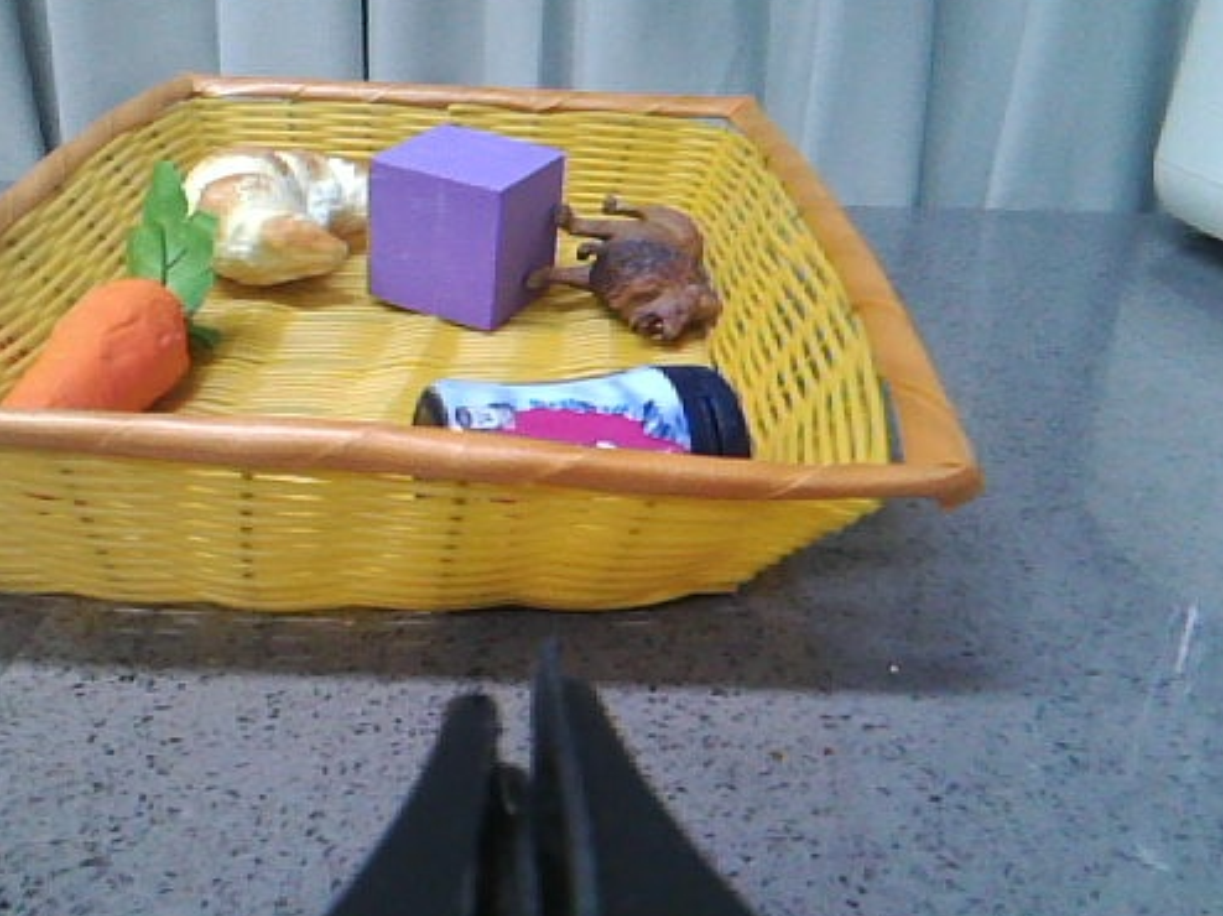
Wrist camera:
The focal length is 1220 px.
In a horizontally flipped copy of this photo, which side of the toy carrot located at [117, 335] would the small dark can located at [585, 409] be on: left or right?
A: left
B: right

A: left

Keeping the small dark can located at [585, 409] visible while masking the toy carrot located at [117, 335], from which side of the image should a card slide in: left or right?
A: right
B: left

B: left

Pulling a blind down over this picture from the top, which disappears first: the small dark can located at [585, 409] or the purple block located at [466, 221]?
A: the small dark can
B: the purple block

B: the purple block

If someone denied that the purple block located at [466, 221] is farther from the camera than the small dark can located at [585, 409], would they be wrong or right?
A: right
B: wrong

B: wrong

If a photographer sorted just the small dark can located at [585, 409] and the purple block located at [466, 221] into near and far layers, would the small dark can located at [585, 409] go in the background or the foreground?
A: the background
B: the foreground

B: the foreground

Tearing strips off a print of this image starting at its bottom, which of the small dark can located at [585, 409] or the purple block located at [466, 221] is torn away first?
A: the purple block
B: the small dark can

B: the small dark can

